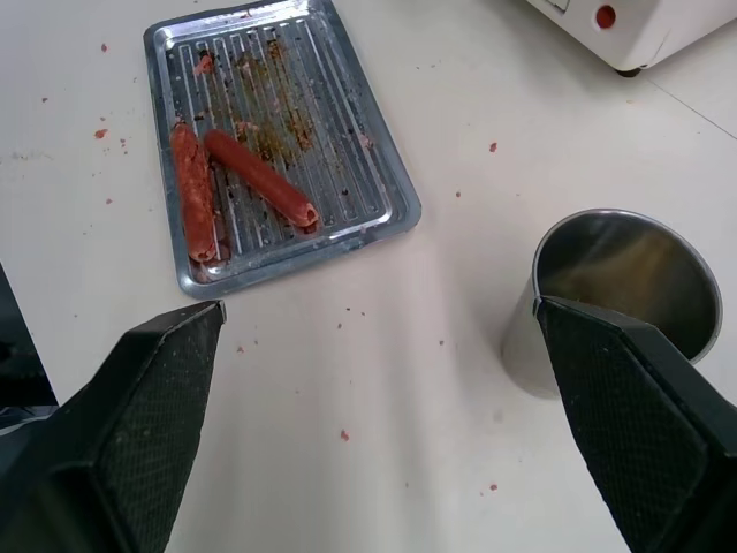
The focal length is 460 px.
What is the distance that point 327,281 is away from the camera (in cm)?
26.7

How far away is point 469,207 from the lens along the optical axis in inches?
11.16

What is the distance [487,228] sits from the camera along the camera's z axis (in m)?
0.276

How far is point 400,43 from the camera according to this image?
35.6cm

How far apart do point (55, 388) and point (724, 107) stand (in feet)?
1.489

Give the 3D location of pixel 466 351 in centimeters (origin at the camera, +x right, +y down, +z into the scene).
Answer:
(5.8, 4.2, 24.6)

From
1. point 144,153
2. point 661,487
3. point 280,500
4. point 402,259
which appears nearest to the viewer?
point 661,487

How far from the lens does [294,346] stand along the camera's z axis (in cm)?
25.1

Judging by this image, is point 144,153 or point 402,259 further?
point 144,153

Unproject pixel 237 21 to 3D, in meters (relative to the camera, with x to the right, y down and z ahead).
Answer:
(-0.094, -0.196, 0.352)

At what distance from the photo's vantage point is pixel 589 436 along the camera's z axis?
82mm

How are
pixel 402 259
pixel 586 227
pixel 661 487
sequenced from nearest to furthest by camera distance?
pixel 661 487 → pixel 586 227 → pixel 402 259

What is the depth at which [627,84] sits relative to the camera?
1.047ft

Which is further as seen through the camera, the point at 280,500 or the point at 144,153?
the point at 144,153

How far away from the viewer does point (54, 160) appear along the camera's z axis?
31.4 centimetres

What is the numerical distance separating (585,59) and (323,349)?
0.933ft

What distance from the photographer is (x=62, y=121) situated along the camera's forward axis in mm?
330

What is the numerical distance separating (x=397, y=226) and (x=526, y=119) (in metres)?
0.130

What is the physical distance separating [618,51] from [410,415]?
252 millimetres

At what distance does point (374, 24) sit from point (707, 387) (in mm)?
375

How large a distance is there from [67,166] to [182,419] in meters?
0.305

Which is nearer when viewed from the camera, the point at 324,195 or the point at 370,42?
the point at 324,195

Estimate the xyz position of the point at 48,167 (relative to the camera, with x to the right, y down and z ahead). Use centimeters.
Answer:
(-21.3, -7.3, 31.1)
